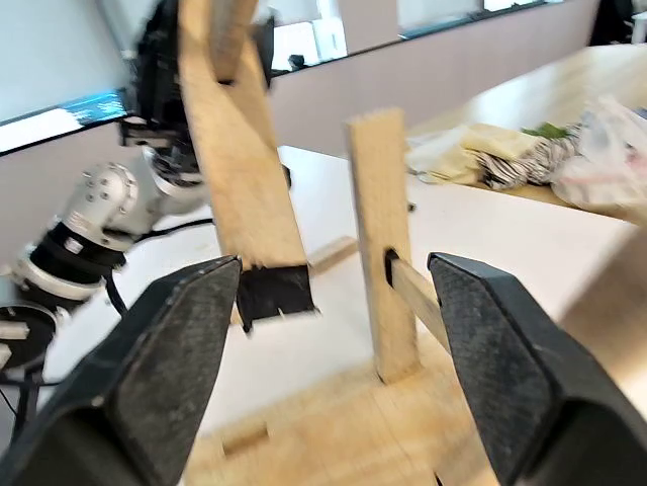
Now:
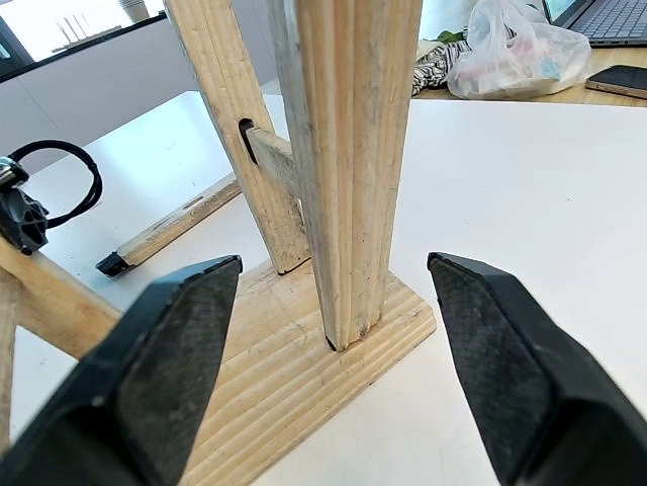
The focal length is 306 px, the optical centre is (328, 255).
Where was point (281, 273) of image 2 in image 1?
[385, 382]
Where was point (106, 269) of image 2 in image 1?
hidden
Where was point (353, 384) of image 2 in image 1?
out of view
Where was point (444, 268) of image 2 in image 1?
on the gripper
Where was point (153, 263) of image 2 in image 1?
[254, 326]
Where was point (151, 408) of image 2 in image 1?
on the gripper
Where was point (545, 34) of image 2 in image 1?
out of view
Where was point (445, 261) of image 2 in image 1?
on the gripper
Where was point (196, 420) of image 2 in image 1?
on the gripper
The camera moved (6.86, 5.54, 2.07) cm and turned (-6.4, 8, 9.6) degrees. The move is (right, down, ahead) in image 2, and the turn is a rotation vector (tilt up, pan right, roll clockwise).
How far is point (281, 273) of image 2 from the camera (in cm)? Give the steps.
Same point in image 1: (385, 382)
Lens distortion: small
Without the rotation = (385, 382) rotated by (6.4, -8, -9.6) degrees = (357, 335)
Shift in x = 357 − 281 = 76 px
Pixels from centre = 357 − 328 = 29 px
Depth = (focal length × move right − pixels from centre × move ahead) ÷ shift = (306 × 6.86 − 29 × 2.07) ÷ 76 = (2099.16 − 60.03) ÷ 76 = 2039.13 ÷ 76 = 26.8 cm
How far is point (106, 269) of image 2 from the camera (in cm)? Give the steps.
Same point in image 1: hidden, so can't triangulate
Depth by eye ≈ 34.8 cm
